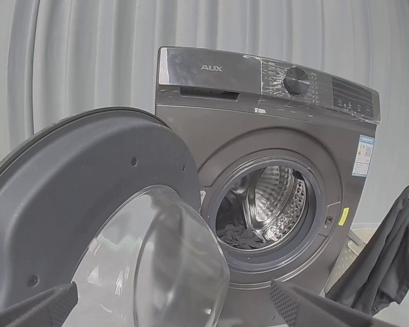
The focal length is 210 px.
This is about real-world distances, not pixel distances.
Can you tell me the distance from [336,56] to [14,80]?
5.568ft

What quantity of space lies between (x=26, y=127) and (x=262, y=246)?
3.809 feet

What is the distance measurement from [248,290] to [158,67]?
64.6cm

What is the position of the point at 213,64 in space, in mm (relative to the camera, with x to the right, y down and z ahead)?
(24, -204, 407)

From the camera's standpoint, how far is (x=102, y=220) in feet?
0.501

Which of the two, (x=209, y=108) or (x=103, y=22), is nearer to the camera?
(x=209, y=108)

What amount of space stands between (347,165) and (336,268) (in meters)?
0.577

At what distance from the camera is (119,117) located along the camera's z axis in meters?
0.181

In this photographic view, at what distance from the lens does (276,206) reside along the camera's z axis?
81.2cm

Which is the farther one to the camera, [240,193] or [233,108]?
[240,193]

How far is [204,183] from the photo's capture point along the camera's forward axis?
0.473 meters

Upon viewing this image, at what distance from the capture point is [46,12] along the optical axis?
67.0 centimetres

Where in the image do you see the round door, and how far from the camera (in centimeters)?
[67,220], 11.7 centimeters

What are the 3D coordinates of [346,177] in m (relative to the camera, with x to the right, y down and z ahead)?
(0.391, 0.032, 0.514)

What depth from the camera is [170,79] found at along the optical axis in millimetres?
394

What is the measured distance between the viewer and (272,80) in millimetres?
427

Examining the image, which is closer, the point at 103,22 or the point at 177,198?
the point at 177,198

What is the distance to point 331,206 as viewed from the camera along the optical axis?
0.536 meters
